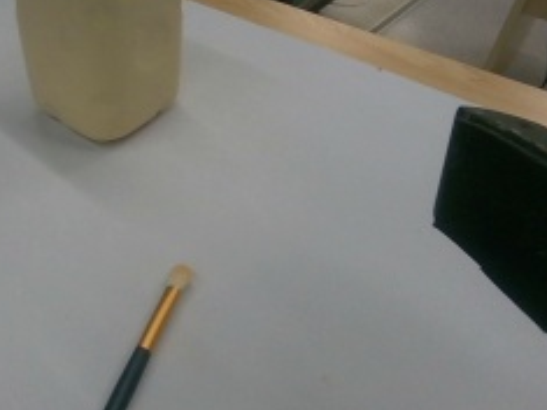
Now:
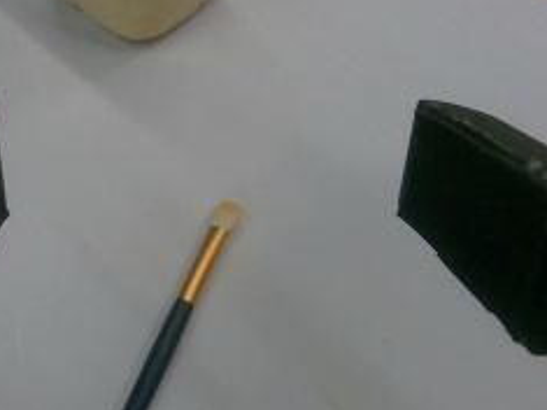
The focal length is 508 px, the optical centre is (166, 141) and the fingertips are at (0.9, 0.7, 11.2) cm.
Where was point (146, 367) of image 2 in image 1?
[108, 406]
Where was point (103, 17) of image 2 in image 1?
[76, 123]
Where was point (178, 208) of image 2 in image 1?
[137, 274]
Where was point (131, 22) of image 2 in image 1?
[98, 124]
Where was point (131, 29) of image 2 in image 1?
[99, 131]
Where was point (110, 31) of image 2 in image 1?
[83, 135]
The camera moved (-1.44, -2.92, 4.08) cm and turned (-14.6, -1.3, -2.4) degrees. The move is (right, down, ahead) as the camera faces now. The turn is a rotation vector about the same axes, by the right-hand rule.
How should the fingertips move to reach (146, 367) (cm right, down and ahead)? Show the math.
Same point in image 1: (108, 406)
Lens distortion: small
Corrected for the turn = (108, 406) rotated by (14.6, 1.3, 2.4) degrees = (117, 255)
Shift in y = 255 - 367 = -112 px
Pixels from centre = 255 - 141 = 114 px
Depth = (focal length * move down - pixels from centre * move ahead) / shift = (508 * (-2.92) - 114 * 4.08) / (-112) = (-1483.36 - 465.12) / (-112) = -1948.48 / (-112) = 17.4 cm
Right of the camera = (x - centre x) * depth / focal length = (146 - 166) * 17.4 / 508 = -0.7 cm
Down from the camera = (y - centre y) * depth / focal length = (367 - 141) * 17.4 / 508 = 7.7 cm
Offset = (right, down, depth) - fingertips = (-0.7, 7.7, 17.4) - (0.9, 0.7, 11.2) = (-1.6, 7.0, 6.2) cm
Would closing now pinch that exact spot? no
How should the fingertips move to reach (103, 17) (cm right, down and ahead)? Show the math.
Same point in image 1: (76, 123)
Lens distortion: small
Corrected for the turn = (76, 123) rotated by (14.6, 1.3, 2.4) degrees = (88, -14)
Shift in y = -14 - 17 = -31 px
Pixels from centre = -14 - 141 = -155 px
Depth = (focal length * move down - pixels from centre * move ahead) / shift = (508 * (-2.92) - (-155) * 4.08) / (-31) = (-1483.36 - (-632.4)) / (-31) = -850.96 / (-31) = 27.5 cm
Right of the camera = (x - centre x) * depth / focal length = (103 - 166) * 27.5 / 508 = -3.4 cm
Down from the camera = (y - centre y) * depth / focal length = (17 - 141) * 27.5 / 508 = -6.7 cm
Offset = (right, down, depth) - fingertips = (-3.4, -6.7, 27.5) - (0.9, 0.7, 11.2) = (-4.3, -7.4, 16.3) cm
Would closing now pinch that exact spot? no
